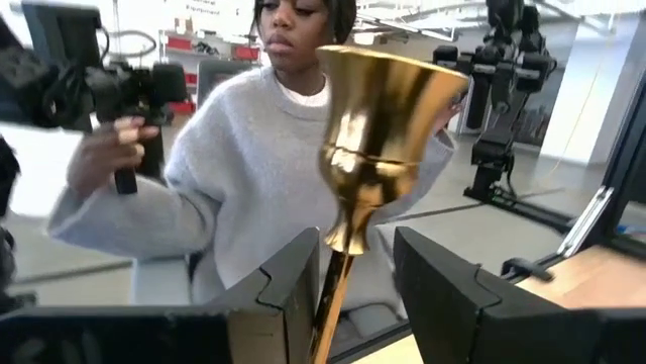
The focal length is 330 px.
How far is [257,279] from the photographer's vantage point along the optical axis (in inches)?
2.68

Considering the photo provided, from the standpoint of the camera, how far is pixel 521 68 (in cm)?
49.6

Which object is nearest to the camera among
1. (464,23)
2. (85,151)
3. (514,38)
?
(85,151)

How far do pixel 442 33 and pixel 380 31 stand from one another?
803mm

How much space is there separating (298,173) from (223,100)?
0.146m

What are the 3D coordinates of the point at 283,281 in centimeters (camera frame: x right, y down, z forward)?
(-0.9, 2.0, 6.7)

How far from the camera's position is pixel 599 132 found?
3304 mm

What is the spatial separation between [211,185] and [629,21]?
4442mm

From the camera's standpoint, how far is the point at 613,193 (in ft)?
1.851

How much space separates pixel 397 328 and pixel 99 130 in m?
0.391

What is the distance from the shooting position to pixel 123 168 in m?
0.368

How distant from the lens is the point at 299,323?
0.229ft

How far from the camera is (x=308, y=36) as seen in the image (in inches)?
17.97

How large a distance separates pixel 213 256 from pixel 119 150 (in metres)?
0.201

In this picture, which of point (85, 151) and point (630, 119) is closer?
point (85, 151)

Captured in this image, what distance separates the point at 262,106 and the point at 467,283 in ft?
1.410

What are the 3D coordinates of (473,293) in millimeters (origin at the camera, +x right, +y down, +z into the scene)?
(28, 21, 62)

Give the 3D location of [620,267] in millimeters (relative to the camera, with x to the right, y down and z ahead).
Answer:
(526, 150, 573)

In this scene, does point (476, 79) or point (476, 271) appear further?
point (476, 79)

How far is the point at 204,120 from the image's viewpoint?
454 mm

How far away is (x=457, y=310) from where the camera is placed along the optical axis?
0.065 metres

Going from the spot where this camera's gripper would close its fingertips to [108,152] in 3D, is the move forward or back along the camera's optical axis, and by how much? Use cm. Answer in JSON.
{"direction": "forward", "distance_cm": 25.0}

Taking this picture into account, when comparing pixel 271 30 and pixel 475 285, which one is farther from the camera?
pixel 271 30

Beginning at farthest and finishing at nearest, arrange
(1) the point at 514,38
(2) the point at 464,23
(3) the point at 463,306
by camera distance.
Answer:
1. (2) the point at 464,23
2. (1) the point at 514,38
3. (3) the point at 463,306

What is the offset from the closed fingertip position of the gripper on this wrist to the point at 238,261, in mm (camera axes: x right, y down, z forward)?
(-138, 96, 367)

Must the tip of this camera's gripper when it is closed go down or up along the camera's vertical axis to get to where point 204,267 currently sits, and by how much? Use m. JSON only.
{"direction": "down", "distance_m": 0.105}

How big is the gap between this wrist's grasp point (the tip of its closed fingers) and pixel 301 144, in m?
0.363
